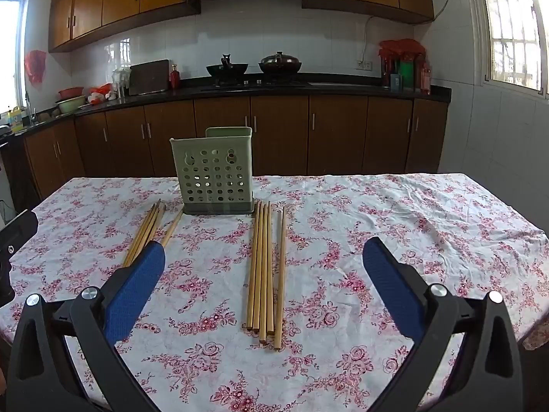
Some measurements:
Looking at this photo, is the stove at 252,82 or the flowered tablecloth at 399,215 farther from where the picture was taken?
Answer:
That's the stove.
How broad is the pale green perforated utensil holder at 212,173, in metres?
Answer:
0.128 m or so.
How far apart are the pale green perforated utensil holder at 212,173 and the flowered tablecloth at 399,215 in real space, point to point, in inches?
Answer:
I get 13.7 in.
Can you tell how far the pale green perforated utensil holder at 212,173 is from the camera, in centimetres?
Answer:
I'd say 38.7 cm.
